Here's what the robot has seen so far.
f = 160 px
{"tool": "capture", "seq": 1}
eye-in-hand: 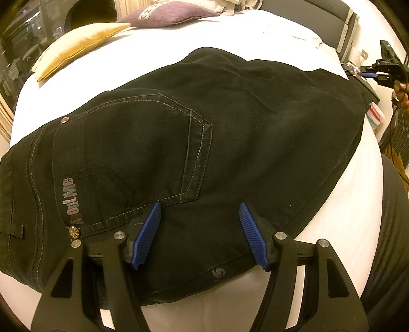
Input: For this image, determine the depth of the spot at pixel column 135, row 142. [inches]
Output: 4.8 in.
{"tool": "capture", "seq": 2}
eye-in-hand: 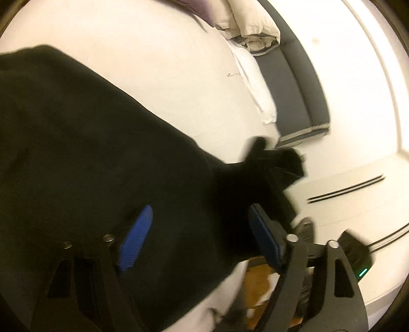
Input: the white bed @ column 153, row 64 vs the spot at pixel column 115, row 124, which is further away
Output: The white bed @ column 153, row 64.
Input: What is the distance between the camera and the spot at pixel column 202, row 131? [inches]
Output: 11.0 in.
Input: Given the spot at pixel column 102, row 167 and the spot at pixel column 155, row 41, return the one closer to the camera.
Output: The spot at pixel column 102, row 167.
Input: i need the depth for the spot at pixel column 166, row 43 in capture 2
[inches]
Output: 9.7 in.
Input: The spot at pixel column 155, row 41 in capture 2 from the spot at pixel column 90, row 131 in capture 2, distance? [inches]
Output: 9.2 in.
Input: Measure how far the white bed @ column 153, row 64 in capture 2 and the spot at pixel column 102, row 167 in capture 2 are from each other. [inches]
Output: 7.4 in.
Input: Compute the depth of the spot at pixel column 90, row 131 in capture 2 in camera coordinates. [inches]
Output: 4.0 in.
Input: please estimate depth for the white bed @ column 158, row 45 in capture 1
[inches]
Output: 12.3 in.
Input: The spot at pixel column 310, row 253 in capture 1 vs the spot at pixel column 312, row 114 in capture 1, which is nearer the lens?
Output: The spot at pixel column 310, row 253 in capture 1.
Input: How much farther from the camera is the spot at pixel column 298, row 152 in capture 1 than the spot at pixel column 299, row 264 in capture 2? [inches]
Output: 3.6 in.
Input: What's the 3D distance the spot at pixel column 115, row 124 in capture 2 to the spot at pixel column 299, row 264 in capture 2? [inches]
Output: 6.5 in.
